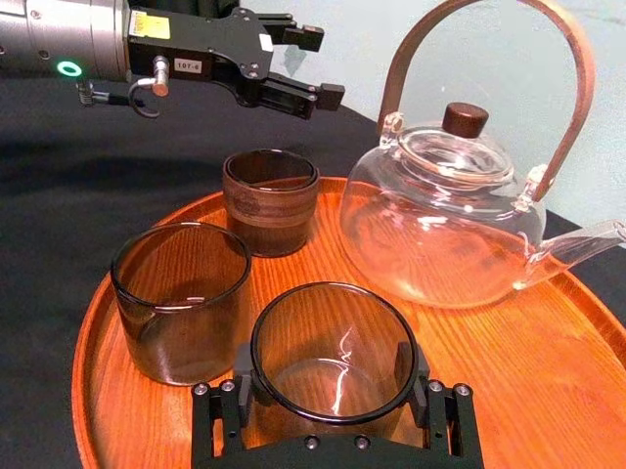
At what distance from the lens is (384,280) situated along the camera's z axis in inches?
10.35

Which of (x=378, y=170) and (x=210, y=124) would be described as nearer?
(x=378, y=170)

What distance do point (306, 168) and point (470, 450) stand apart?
22.0cm

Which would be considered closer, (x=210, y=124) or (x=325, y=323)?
(x=325, y=323)

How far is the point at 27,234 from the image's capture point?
0.29 m

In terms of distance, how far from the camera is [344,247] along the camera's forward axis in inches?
11.46

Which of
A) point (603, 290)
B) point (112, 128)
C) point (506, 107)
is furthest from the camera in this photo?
point (112, 128)

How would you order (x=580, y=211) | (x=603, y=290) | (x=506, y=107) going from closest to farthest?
(x=603, y=290), (x=580, y=211), (x=506, y=107)

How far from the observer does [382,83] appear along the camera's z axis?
578 mm

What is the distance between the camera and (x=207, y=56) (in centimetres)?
26.8

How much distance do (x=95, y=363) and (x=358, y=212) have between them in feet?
0.60

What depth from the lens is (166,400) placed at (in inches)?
7.58

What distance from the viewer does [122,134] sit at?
0.46m

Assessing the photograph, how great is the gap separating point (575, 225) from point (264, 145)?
359 mm

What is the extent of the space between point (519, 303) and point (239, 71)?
0.26 metres

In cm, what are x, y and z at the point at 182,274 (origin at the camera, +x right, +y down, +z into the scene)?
(-8.2, 2.1, 23.8)

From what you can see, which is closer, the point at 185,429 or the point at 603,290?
the point at 185,429

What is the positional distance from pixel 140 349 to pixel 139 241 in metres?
0.06

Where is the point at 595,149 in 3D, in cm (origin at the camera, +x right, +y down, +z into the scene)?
(27.6, -8.9, 37.6)

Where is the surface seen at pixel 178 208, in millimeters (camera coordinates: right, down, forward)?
(-122, -28, 342)

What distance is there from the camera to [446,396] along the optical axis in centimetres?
15.1

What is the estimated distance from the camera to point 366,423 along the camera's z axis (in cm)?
14.9

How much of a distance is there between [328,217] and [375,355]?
0.592ft
